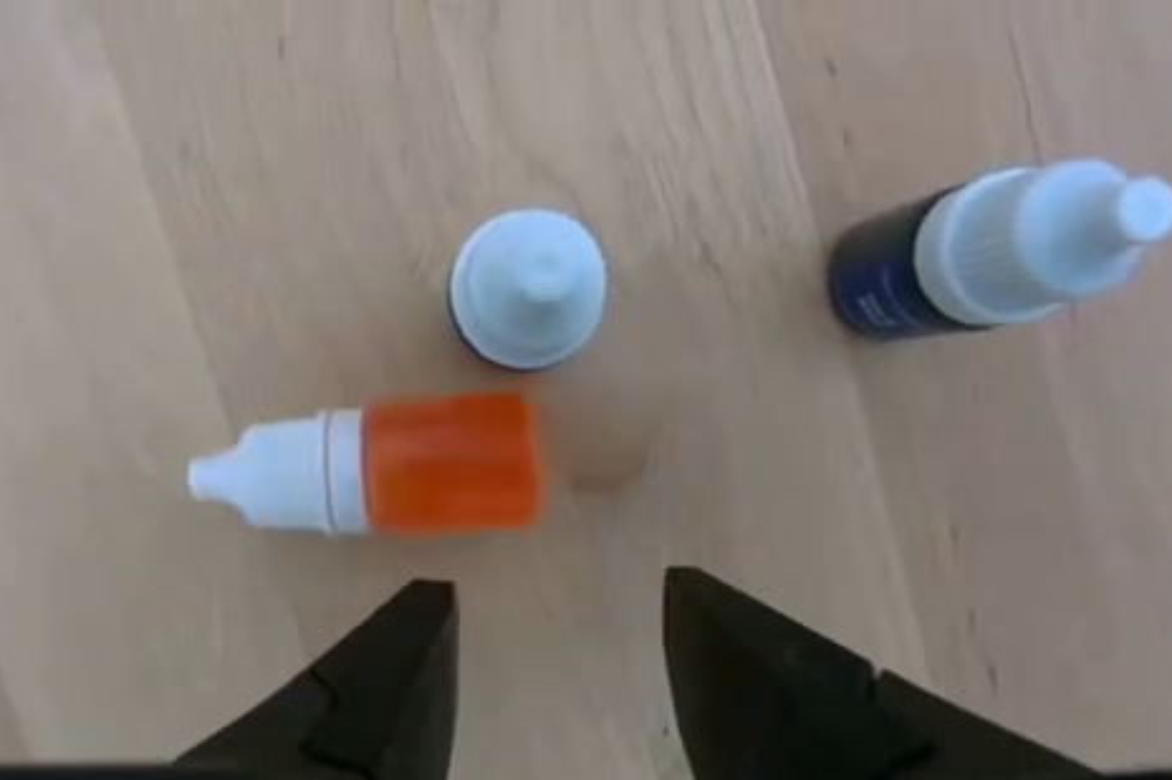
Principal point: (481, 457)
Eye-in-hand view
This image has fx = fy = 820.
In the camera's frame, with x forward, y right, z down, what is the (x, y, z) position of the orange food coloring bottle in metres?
0.106, -0.012, 0.001
